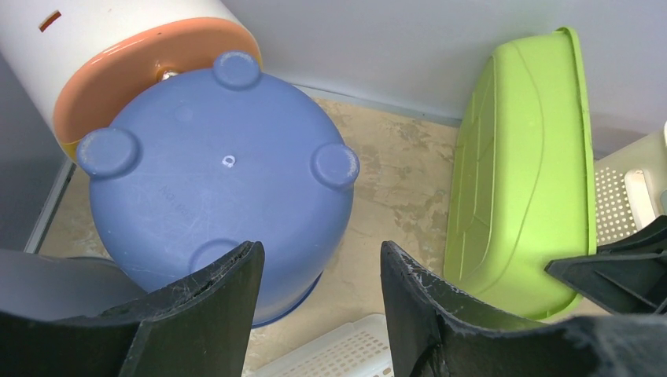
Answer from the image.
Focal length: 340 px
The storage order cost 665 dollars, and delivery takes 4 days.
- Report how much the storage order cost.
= The storage order cost 665 dollars.
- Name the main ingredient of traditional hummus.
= Chickpeas
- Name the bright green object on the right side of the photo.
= A plastic tub
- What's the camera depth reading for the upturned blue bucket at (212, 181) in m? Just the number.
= 0.24
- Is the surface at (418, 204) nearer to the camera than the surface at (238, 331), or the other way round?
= surface at (238, 331)
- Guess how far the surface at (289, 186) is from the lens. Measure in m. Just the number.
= 0.25
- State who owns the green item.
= I can't tell from the photo who owns it.
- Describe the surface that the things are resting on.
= They are on a tan, mottled surface with grey walls around it.
